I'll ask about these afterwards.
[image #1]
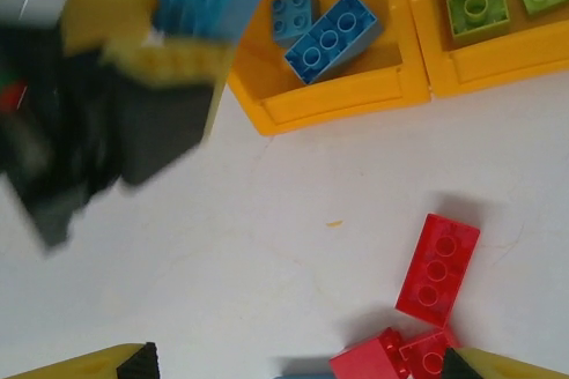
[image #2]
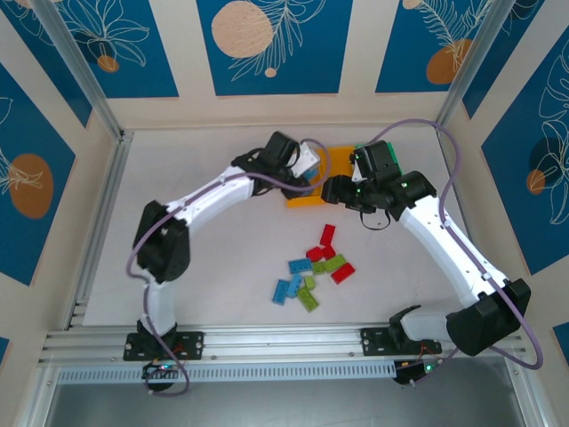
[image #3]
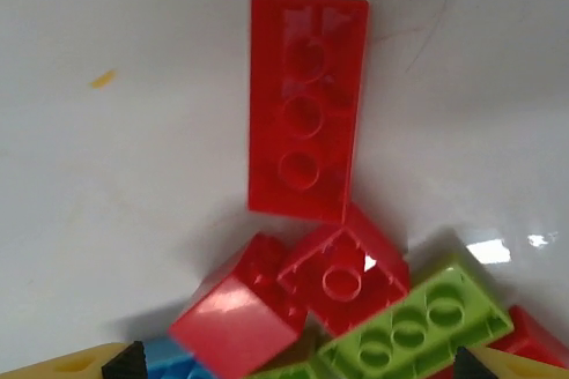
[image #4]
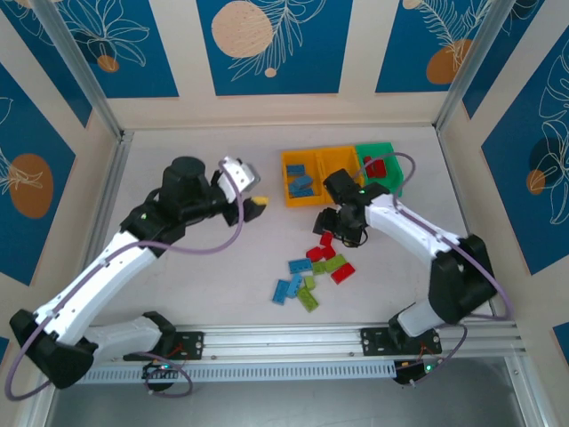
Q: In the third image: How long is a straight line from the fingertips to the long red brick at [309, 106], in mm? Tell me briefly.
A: It's 72 mm.
